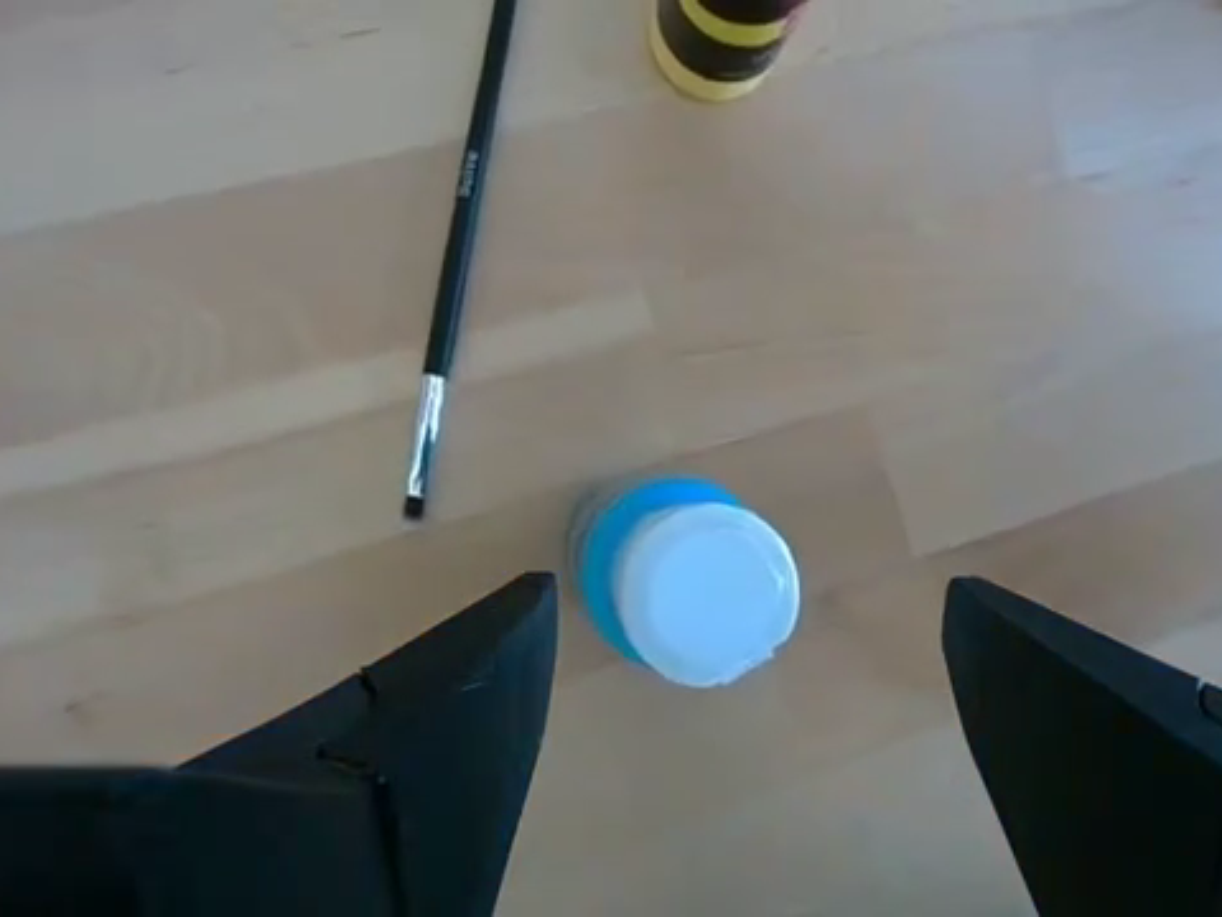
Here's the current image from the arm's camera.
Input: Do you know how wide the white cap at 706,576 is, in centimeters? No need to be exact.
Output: 3 cm
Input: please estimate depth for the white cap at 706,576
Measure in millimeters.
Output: 120 mm
